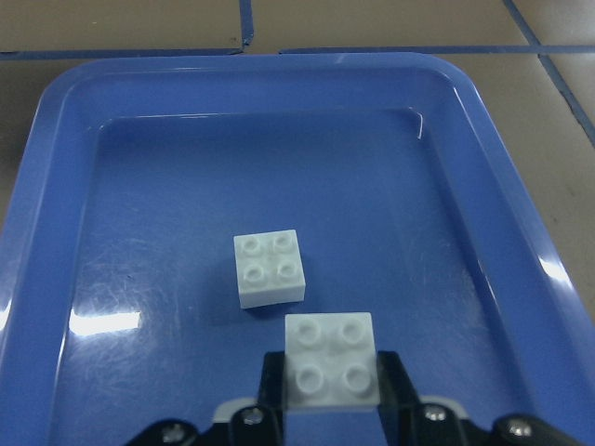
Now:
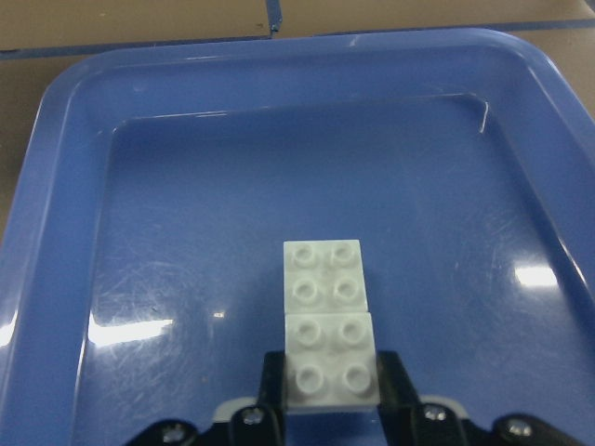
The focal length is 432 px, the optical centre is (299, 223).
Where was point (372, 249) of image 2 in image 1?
[313, 234]
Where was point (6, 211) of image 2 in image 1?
[7, 192]
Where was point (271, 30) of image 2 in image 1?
[243, 43]
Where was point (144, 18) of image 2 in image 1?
[132, 27]
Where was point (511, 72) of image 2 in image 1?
[441, 92]
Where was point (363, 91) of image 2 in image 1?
[318, 102]
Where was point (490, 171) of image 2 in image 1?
[418, 174]
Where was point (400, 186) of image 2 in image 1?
[342, 183]
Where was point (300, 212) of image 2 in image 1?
[257, 202]
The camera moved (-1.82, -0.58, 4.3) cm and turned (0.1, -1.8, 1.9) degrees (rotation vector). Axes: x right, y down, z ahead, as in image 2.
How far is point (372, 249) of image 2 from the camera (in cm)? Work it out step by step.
Match in image 1: (313, 234)
Lens distortion: small
Corrected for the turn = (313, 234) rotated by (-0.1, 1.8, -1.9) degrees = (327, 234)
Parallax in x = 327 − 372 = -45 px
Pixels from centre = 327 − 299 = 28 px
Depth = (focal length × move right − pixels from centre × move ahead) / parallax = (432 × (-1.82) − 28 × 4.3) / (-45) = (-786.24 − 120.4) / (-45) = -906.64 / (-45) = 20.1 cm
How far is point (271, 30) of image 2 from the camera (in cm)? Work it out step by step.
Match in image 1: (243, 43)
Lens distortion: small
Corrected for the turn = (243, 43) rotated by (-0.1, 1.8, -1.9) degrees = (251, 46)
Parallax in x = 251 − 271 = -20 px
Pixels from centre = 251 − 299 = -48 px
Depth = (focal length × move right − pixels from centre × move ahead) / parallax = (432 × (-1.82) − (-48) × 4.3) / (-20) = (-786.24 − (-206.4)) / (-20) = -579.84 / (-20) = 29.0 cm
